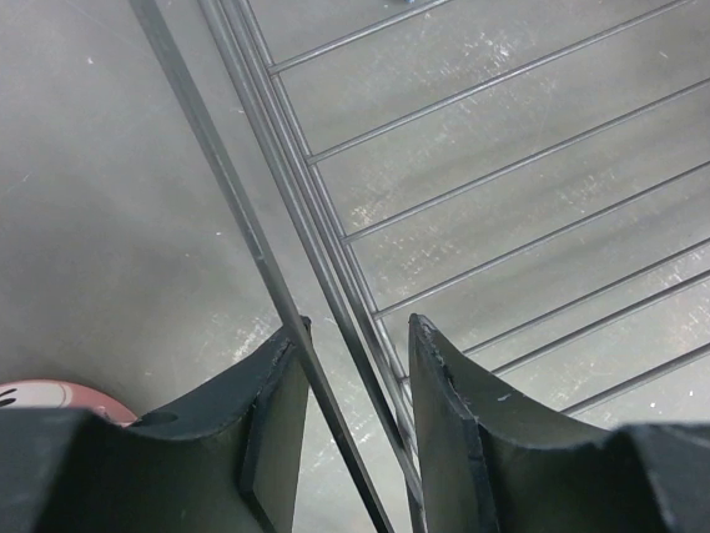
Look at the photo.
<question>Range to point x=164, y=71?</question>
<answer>Maybe 16.4 cm.</answer>
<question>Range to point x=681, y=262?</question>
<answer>Maybe 22.0 cm.</answer>
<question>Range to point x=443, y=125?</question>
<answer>Maybe 18.5 cm.</answer>
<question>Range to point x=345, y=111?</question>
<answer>Maybe 17.8 cm.</answer>
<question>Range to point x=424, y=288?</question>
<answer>Maybe 20.3 cm.</answer>
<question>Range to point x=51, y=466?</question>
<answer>Maybe 3.3 cm.</answer>
